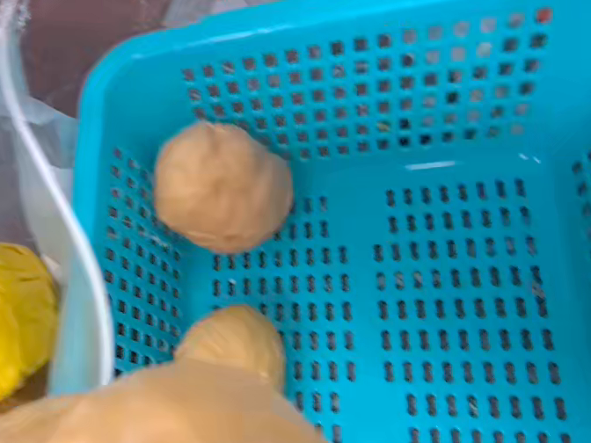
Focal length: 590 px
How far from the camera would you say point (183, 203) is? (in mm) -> 304 mm
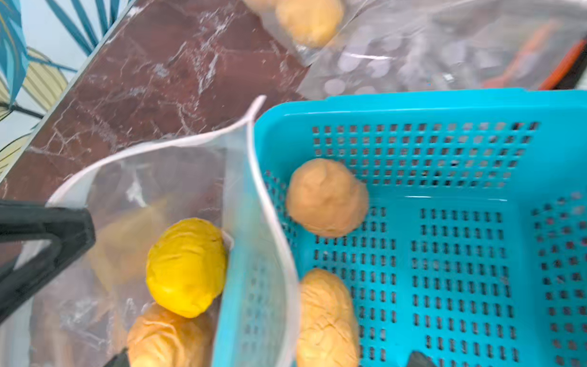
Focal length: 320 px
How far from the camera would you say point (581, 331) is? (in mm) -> 239 mm
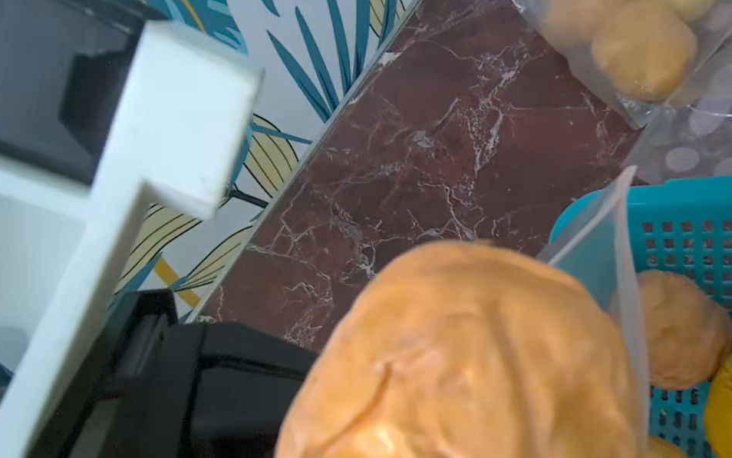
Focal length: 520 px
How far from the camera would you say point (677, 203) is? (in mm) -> 261 mm
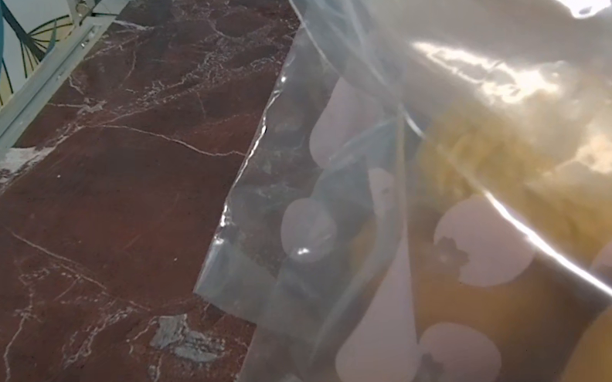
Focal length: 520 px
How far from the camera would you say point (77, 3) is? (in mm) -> 454 mm
